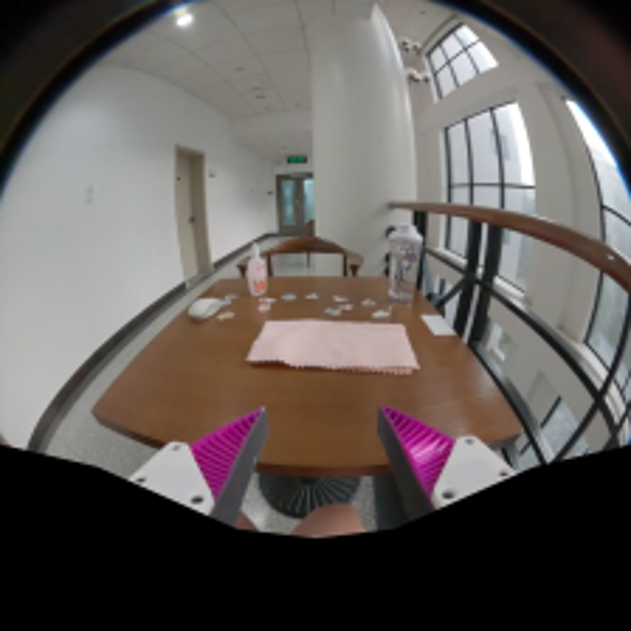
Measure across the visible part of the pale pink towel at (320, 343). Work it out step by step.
Real span ~ 29.9 cm
Opposite edges: (258, 340), (413, 349)
Apparent span = sqrt((413 - 258)**2 + (349 - 340)**2) = 155 px
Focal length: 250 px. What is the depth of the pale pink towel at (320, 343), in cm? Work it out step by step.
Depth = focal length * real span / apparent span = 250 * 29.9 / 155 = 48.2 cm
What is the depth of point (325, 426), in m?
0.294
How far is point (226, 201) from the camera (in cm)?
434.9
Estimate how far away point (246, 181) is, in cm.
520.7
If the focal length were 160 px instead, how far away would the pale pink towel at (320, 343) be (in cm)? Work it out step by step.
Depth = focal length * real span / apparent span = 160 * 29.9 / 155 = 30.9 cm
